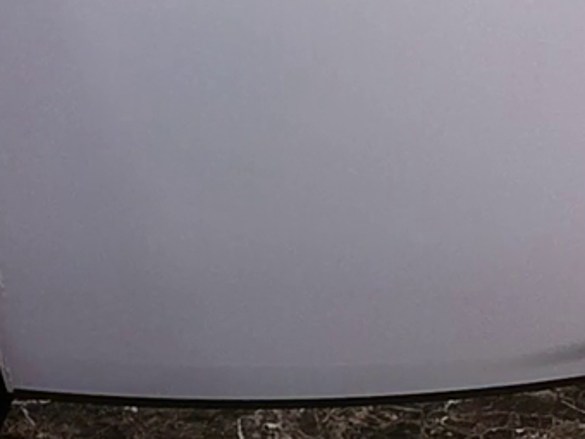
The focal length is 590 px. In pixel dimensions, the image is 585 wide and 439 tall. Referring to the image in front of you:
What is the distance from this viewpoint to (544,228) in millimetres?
643

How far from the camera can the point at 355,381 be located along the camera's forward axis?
0.71 m

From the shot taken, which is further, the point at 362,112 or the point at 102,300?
the point at 102,300

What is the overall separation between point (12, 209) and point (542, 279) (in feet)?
2.02

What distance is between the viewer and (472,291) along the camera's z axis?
672mm

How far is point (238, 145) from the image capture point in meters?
0.57

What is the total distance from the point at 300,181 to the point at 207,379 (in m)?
0.28

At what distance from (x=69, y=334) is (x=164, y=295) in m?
0.13

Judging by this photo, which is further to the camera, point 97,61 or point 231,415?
point 231,415

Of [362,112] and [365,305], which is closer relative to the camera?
[362,112]

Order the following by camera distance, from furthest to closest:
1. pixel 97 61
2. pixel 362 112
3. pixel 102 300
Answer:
pixel 102 300 → pixel 362 112 → pixel 97 61

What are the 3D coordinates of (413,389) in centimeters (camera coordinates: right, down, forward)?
(15.4, 22.1, 73.0)

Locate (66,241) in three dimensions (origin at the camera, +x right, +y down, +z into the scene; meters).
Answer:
(-0.243, 0.026, 0.605)

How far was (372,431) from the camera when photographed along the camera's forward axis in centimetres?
65.1

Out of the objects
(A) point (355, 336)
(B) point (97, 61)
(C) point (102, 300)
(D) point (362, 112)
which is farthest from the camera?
(A) point (355, 336)

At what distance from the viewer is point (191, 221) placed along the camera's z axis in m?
0.60

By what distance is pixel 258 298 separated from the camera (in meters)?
0.65

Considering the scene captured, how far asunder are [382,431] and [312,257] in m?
0.22

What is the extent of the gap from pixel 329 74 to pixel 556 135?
26.0cm

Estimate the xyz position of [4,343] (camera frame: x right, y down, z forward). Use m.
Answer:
(-0.353, 0.155, 0.657)

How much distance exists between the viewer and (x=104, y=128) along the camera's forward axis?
0.55m

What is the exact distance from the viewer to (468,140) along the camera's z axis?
0.59m

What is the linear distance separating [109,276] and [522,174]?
0.46 meters
